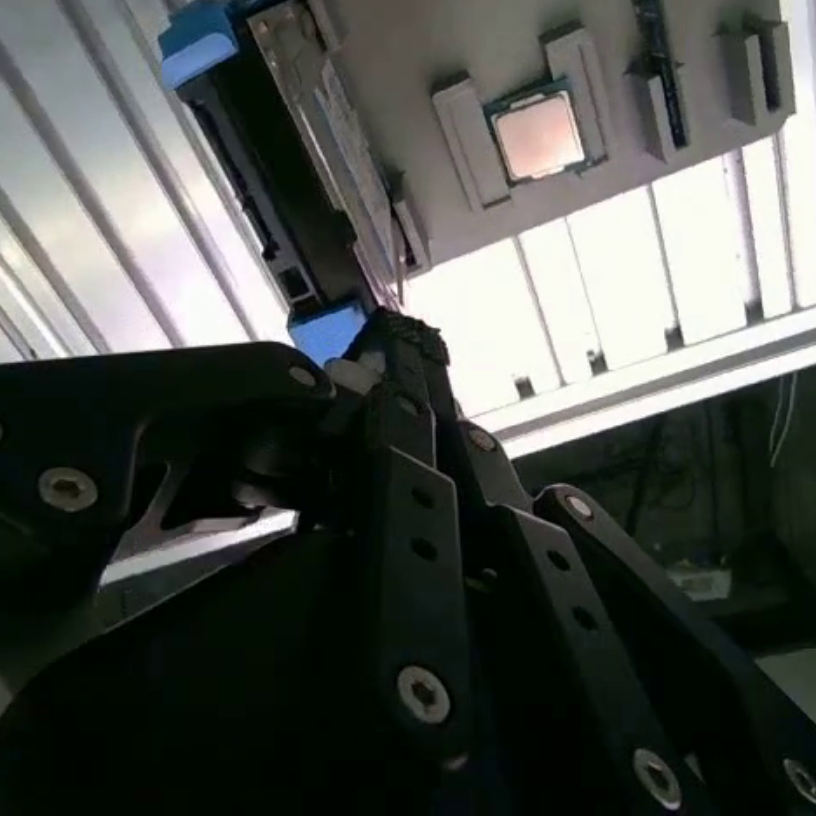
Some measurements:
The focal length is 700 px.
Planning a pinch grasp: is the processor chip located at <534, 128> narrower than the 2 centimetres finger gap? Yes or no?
no
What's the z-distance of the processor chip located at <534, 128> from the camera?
roughly 0.287 metres
